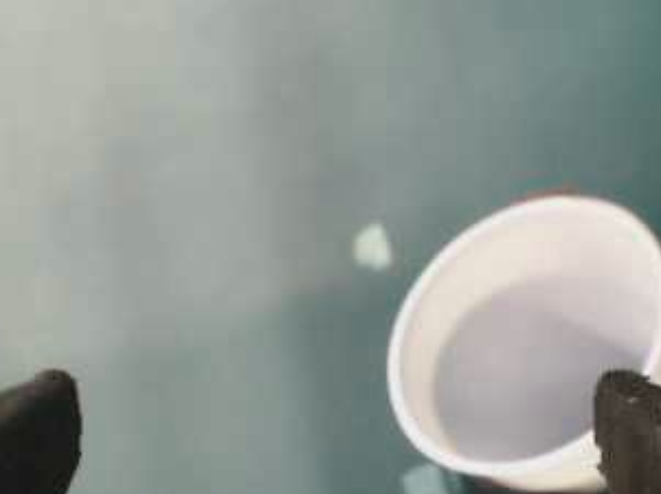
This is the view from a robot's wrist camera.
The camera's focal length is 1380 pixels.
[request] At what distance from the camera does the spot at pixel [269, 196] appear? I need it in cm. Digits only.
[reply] 51.1
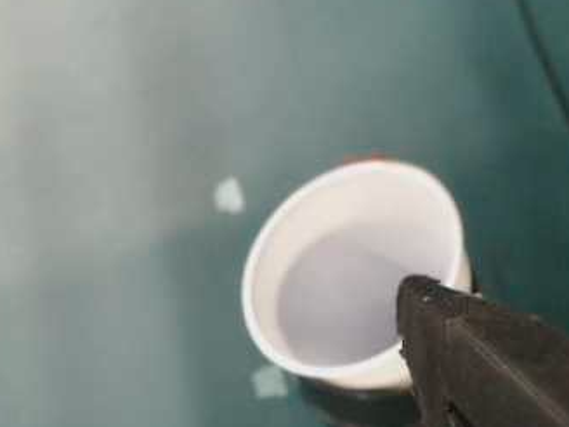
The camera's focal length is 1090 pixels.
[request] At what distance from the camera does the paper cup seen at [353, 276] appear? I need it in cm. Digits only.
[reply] 41.4
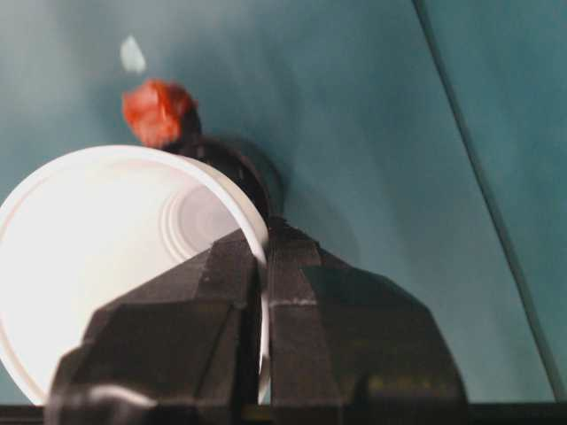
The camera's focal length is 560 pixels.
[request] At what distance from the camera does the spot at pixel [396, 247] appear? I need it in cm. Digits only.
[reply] 31.8
